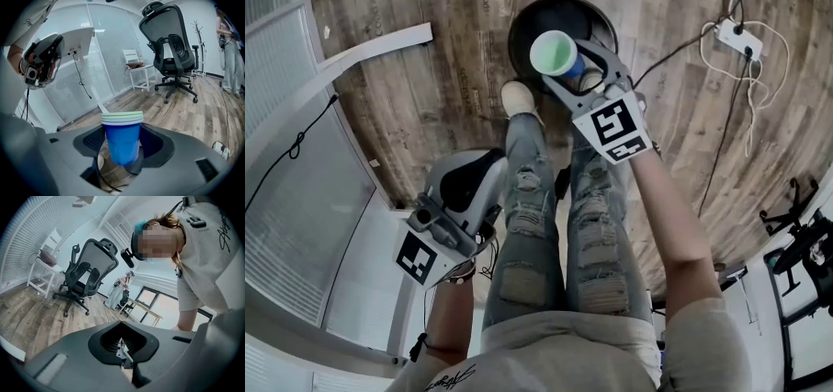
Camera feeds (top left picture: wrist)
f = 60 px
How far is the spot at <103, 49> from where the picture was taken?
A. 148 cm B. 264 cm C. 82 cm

C

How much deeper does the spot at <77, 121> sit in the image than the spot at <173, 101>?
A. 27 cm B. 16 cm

B

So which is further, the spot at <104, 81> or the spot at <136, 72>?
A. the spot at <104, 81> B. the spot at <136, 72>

B

